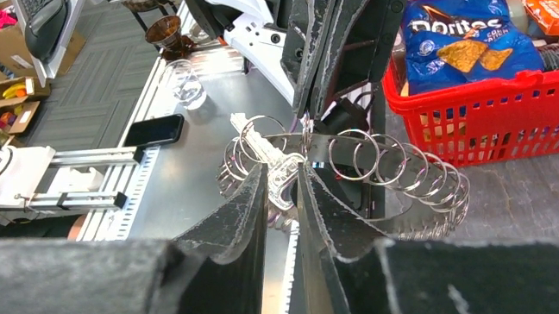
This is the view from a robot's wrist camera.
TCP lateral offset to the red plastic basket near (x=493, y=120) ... 27 centimeters right
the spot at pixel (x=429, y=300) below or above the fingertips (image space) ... below
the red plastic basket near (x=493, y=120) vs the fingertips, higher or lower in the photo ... higher
